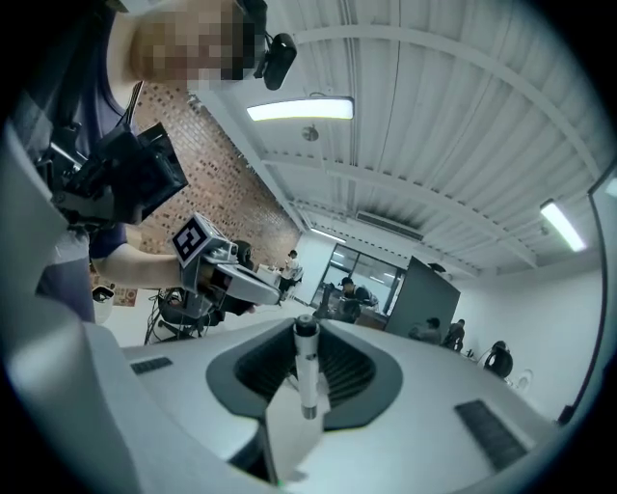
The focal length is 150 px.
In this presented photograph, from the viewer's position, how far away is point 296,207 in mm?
4205

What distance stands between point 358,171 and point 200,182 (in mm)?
2358

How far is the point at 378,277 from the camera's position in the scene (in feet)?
14.194

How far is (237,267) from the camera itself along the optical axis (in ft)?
0.806

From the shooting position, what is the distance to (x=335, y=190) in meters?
2.932

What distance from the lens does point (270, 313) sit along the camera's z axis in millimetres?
3028

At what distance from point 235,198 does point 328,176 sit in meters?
1.771

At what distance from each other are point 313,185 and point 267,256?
2316 mm

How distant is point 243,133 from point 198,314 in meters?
2.794

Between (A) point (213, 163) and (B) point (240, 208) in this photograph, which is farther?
(B) point (240, 208)

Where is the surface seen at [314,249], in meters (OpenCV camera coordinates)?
(0.253, 0.164, 4.935)

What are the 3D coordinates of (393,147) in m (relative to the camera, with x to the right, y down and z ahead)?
(1.065, -1.202, 1.438)

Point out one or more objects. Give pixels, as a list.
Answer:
- marker [307, 371]

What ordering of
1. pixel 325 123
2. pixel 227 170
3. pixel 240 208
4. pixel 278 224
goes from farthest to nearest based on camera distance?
pixel 278 224 > pixel 240 208 > pixel 227 170 > pixel 325 123

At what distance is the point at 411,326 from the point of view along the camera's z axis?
107.9 cm

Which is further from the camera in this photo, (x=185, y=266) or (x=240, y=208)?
(x=240, y=208)

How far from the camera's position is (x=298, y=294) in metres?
4.859

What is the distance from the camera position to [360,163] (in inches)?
77.86
